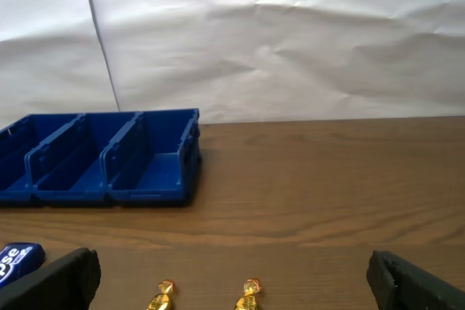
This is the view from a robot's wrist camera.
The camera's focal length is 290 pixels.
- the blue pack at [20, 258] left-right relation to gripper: Left.
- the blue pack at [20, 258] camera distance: 292mm.
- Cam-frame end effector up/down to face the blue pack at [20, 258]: Down.
